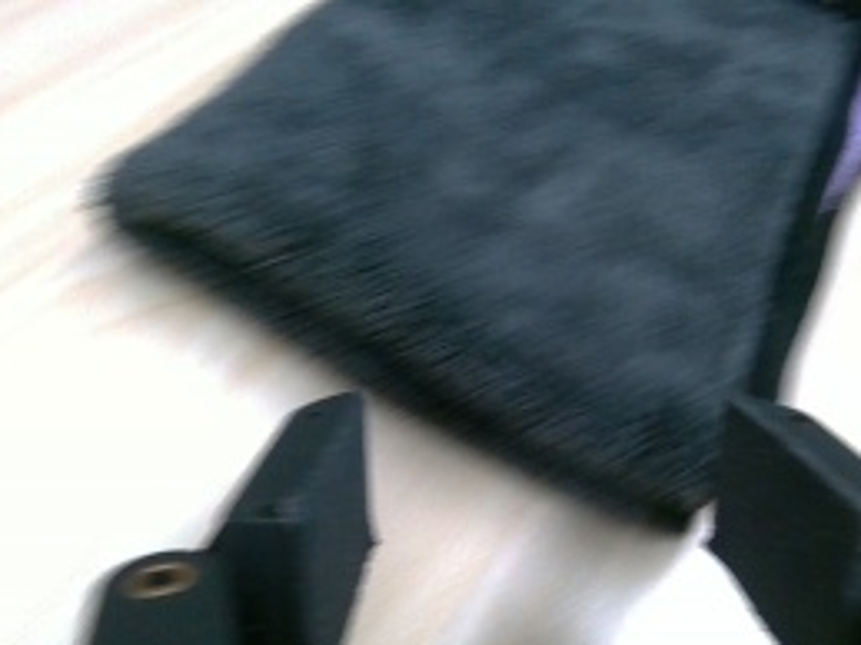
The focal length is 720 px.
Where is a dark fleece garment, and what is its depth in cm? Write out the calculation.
Pixel: (493, 187)
Opposite edges: (271, 51), (806, 288)
Size in pixels = √((806 − 271)² + (288 − 51)²) = 585 px
Physical size ≈ 15.8 cm
Distance = focal length × physical size ÷ size in pixels = 720 × 15.8 ÷ 585 = 19.4 cm
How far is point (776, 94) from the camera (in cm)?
21.6
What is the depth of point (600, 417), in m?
0.150
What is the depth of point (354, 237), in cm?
15.9
